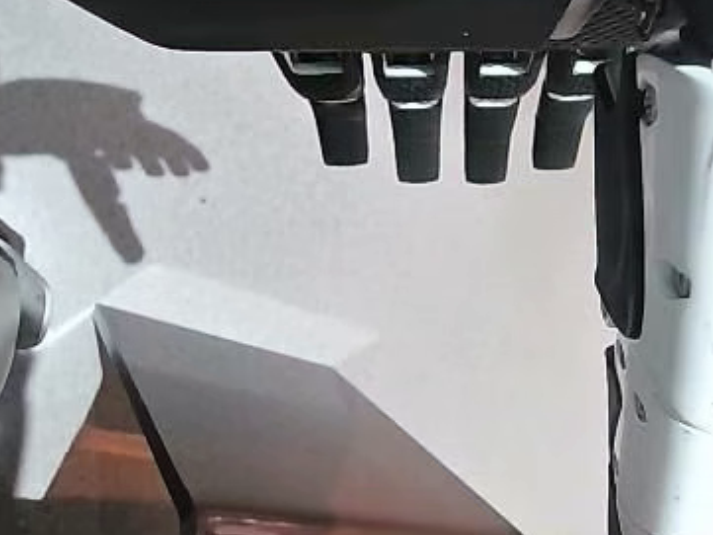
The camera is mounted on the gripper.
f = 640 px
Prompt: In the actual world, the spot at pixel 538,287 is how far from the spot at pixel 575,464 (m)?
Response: 0.301 metres

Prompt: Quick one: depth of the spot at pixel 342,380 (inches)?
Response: 28.7 inches

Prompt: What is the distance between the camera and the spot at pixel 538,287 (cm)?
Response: 93.8 centimetres

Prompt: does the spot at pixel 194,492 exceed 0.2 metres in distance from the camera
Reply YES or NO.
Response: YES

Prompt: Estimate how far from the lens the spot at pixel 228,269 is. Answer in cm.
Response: 70.8 centimetres

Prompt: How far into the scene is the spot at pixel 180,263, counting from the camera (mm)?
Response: 683 millimetres

